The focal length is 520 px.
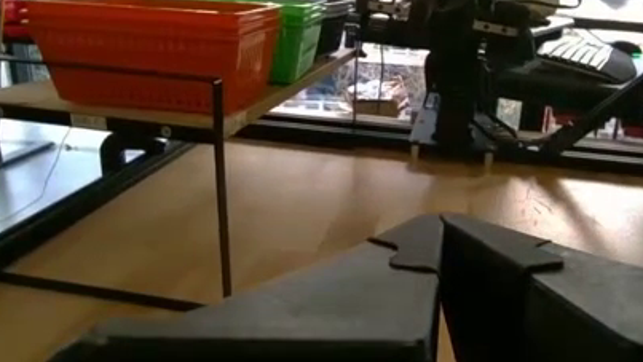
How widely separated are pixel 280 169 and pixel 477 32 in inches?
12.25

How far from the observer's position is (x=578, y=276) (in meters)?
0.062

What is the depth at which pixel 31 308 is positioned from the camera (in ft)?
1.427

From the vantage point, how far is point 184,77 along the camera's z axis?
0.367m

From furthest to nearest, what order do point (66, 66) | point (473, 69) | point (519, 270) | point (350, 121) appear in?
point (350, 121), point (473, 69), point (66, 66), point (519, 270)

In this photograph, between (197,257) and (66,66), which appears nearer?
(66,66)

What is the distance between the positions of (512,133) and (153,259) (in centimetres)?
53.2

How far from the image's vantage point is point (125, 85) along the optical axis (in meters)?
0.390

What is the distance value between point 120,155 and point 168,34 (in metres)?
0.348

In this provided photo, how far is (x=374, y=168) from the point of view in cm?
71.7

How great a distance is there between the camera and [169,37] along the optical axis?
367 mm

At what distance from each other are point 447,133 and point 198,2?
408 mm

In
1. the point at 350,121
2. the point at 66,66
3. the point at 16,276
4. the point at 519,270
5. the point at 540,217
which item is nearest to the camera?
the point at 519,270

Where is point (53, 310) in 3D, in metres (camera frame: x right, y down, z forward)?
(-0.204, 0.099, 0.436)

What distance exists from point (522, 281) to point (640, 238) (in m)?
0.578

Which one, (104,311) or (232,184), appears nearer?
(104,311)

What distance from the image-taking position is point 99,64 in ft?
1.264

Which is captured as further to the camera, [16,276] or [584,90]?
[584,90]

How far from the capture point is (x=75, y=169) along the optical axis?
2.369 metres

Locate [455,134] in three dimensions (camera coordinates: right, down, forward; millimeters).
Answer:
(200, -69, 750)

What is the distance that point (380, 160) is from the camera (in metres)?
0.752

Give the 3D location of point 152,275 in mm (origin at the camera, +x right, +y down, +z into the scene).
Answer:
(-145, 81, 479)

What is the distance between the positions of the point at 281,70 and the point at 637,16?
7.461ft
